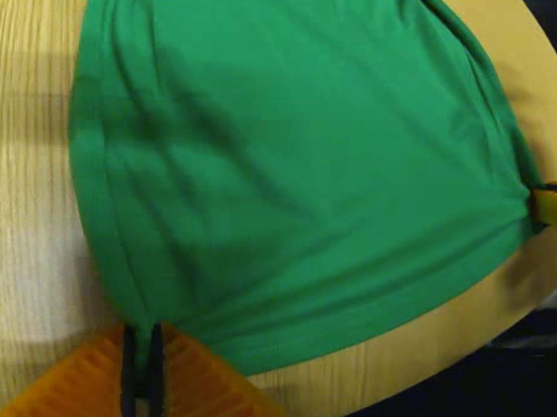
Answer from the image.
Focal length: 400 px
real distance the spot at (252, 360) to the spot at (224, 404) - 0.082 m
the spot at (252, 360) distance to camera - 0.179 m
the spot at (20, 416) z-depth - 0.076 m
